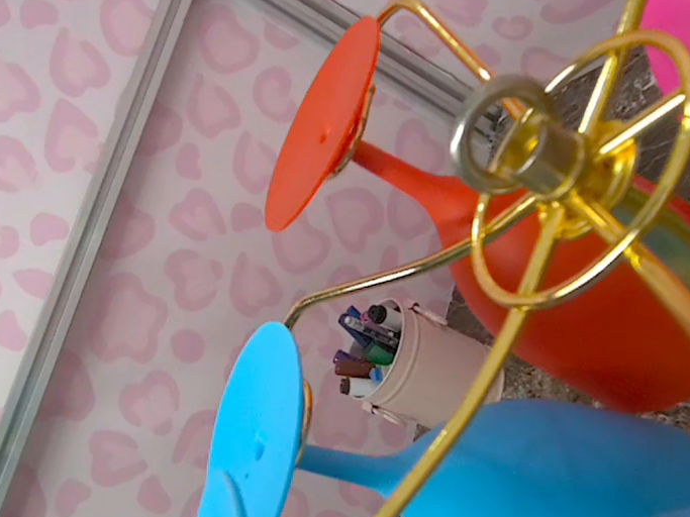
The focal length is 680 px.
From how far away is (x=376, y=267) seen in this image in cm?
81.9

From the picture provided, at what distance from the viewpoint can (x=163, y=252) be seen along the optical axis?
0.702 meters

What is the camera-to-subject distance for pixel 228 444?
0.231 meters

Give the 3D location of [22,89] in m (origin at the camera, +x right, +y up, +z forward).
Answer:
(-0.324, 0.157, 0.655)

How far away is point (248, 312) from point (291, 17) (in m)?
0.317

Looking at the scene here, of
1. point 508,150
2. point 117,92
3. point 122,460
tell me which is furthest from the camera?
point 117,92

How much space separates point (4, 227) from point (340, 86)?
1.657 feet

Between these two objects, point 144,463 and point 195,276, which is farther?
point 195,276

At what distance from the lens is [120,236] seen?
68.3 cm

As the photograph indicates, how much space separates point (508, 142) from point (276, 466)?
0.349 ft

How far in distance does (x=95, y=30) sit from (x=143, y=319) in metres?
0.286

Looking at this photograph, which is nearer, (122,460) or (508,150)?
(508,150)

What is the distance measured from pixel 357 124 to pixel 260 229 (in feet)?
1.775

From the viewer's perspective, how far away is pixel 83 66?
687mm

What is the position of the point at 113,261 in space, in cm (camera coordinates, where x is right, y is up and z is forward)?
(-24.1, -0.3, 67.6)

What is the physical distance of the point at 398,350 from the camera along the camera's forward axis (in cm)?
59.3

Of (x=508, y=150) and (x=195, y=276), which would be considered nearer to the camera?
(x=508, y=150)

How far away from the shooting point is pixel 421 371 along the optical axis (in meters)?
0.602

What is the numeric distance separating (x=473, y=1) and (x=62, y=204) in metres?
0.462

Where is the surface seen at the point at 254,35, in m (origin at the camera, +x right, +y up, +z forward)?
(-0.108, 0.232, 0.783)

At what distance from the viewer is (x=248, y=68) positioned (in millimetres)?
775

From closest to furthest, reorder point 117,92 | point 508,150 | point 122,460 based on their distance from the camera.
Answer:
point 508,150
point 122,460
point 117,92

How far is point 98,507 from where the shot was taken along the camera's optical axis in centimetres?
63.3
